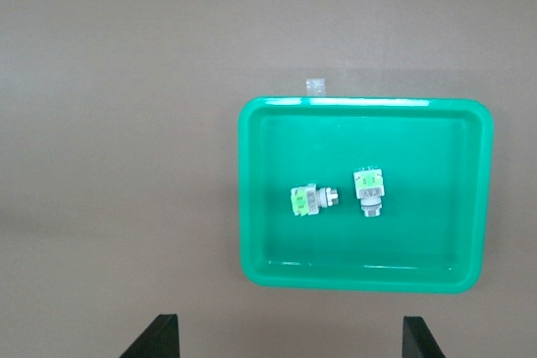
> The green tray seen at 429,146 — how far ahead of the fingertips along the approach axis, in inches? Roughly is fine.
14 in
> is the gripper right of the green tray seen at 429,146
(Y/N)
N
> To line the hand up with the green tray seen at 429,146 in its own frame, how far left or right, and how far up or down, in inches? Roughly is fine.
right by 6 in, up by 3 in
